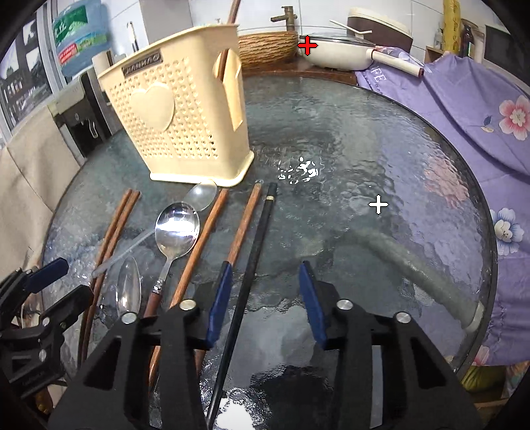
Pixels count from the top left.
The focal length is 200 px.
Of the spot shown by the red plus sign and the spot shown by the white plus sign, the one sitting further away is the spot shown by the red plus sign.
